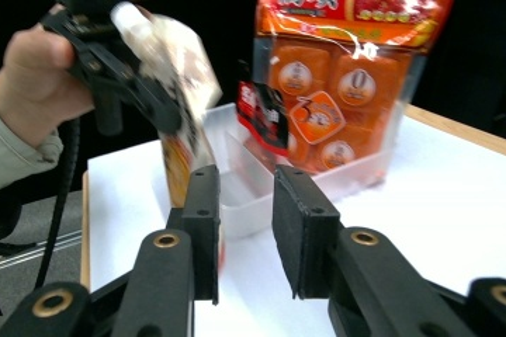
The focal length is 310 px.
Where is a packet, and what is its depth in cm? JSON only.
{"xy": [342, 49], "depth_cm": 32.3}
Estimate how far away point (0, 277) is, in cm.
122.3
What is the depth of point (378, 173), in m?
0.349
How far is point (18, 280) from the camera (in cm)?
119.8
